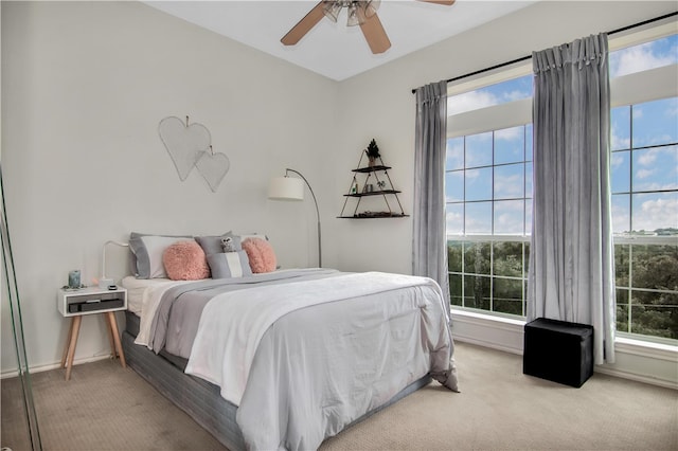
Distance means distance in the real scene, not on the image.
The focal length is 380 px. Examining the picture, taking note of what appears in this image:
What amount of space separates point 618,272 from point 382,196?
228 centimetres

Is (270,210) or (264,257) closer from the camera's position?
(264,257)

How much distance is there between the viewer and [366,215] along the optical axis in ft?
14.3

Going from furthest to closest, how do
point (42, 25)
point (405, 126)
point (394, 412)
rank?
point (405, 126) → point (42, 25) → point (394, 412)

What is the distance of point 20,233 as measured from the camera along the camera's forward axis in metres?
2.69

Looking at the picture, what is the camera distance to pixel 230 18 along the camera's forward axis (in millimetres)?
3523

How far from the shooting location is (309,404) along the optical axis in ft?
5.46

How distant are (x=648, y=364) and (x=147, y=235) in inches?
150

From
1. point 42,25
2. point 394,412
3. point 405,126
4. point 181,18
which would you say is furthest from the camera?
point 405,126

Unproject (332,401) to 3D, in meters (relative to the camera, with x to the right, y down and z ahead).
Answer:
(-0.03, 0.82, 1.79)

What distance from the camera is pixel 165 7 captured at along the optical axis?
3.38m

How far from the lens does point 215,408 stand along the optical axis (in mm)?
1860

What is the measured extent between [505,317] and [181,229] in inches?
121

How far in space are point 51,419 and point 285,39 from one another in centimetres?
272

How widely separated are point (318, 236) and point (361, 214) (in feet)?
2.15

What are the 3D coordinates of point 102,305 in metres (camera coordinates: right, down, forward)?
(-1.63, 0.55, 2.65)

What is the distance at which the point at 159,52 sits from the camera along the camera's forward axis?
11.1ft

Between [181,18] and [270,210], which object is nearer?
[181,18]

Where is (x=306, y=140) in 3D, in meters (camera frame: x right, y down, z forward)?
(-0.39, -1.03, 4.62)

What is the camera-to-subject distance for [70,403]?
2.25 m

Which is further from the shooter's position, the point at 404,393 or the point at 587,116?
the point at 587,116

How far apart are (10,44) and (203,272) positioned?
206 cm

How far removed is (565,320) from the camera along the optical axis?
9.46 ft
